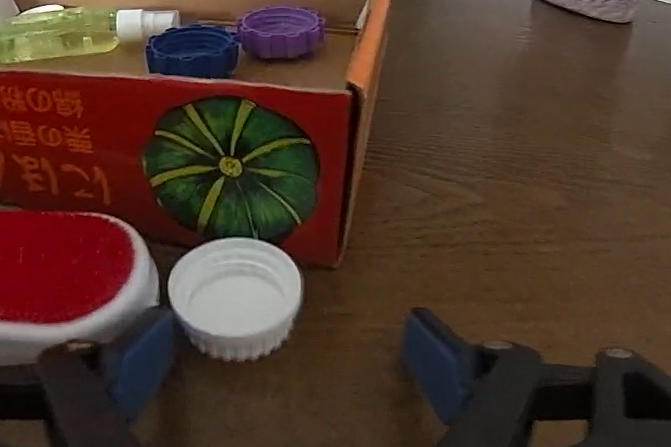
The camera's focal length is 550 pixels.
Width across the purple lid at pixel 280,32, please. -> approx. 5.0 centimeters
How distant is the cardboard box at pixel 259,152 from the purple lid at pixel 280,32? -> approx. 16.5 centimeters
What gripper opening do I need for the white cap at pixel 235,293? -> approx. 3.9 centimeters
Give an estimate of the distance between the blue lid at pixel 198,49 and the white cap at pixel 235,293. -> approx. 18.9 centimeters
